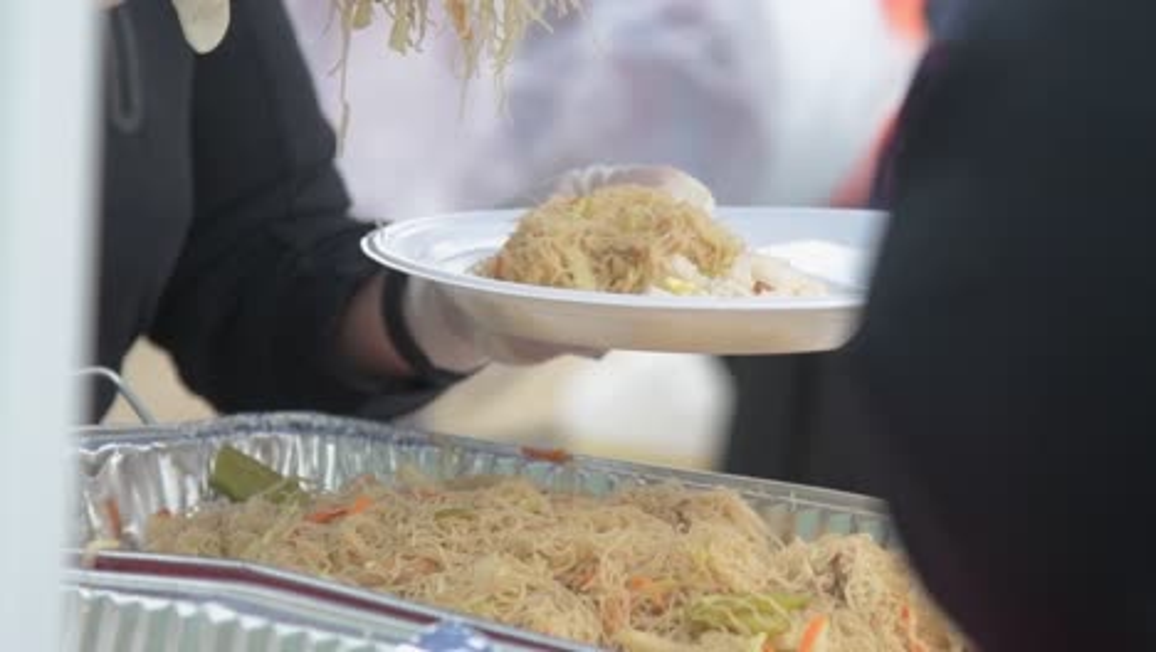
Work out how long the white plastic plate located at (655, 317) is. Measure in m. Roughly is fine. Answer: 0.24 meters
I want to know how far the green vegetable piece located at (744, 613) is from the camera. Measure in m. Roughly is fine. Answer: 1.25 meters
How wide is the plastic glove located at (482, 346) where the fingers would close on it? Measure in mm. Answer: 101 millimeters
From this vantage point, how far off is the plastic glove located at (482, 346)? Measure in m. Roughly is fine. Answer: 1.54 meters
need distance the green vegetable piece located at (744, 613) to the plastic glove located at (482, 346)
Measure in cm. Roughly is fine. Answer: 34 centimeters
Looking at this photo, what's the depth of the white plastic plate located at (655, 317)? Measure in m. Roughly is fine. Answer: 1.30 meters
